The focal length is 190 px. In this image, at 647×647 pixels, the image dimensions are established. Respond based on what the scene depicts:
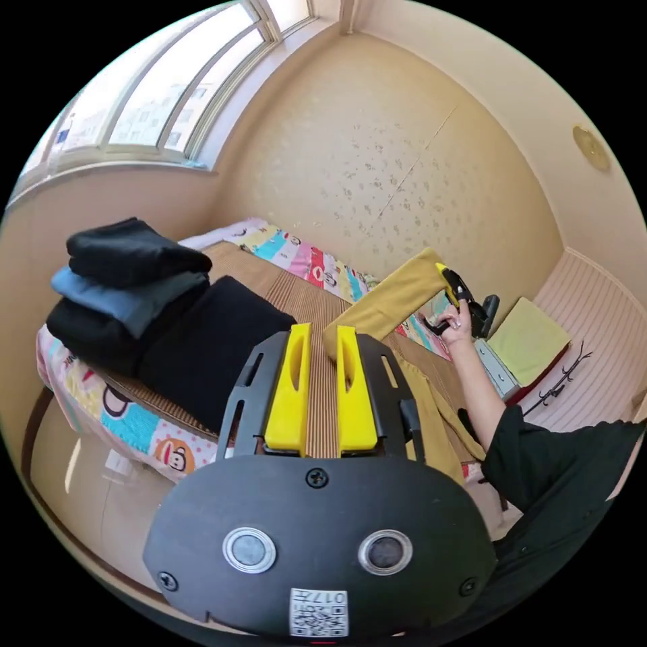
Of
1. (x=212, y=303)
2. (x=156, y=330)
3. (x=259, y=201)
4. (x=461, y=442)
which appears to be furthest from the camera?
(x=259, y=201)

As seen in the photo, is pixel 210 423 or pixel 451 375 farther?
pixel 451 375

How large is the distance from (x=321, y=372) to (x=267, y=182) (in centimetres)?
165.7

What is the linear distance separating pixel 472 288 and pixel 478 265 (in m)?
0.262

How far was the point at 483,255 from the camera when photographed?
1474 mm

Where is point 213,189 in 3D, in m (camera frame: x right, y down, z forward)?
(-0.953, -1.173, 1.168)

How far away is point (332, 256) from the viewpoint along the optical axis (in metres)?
1.649

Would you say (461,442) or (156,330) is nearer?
(156,330)

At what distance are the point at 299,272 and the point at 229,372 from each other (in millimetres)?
806

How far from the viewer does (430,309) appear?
5.956 ft

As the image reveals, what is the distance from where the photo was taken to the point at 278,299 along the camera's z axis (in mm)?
712

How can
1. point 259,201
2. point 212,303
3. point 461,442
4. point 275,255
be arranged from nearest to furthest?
point 212,303
point 461,442
point 275,255
point 259,201

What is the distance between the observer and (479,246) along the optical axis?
1435 millimetres

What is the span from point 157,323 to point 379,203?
5.580 ft

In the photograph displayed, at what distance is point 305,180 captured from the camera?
130.0 centimetres

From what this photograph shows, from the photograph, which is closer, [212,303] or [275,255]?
[212,303]

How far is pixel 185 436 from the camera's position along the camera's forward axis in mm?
239

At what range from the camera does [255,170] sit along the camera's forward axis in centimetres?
124.5

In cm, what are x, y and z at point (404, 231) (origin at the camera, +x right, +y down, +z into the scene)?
(67.9, -86.6, 147.4)

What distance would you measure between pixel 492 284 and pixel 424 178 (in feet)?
4.474

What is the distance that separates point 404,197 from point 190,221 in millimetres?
1797

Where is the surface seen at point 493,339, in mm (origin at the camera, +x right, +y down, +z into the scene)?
(2159, 122, 1905)

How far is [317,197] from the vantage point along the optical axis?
138.0cm
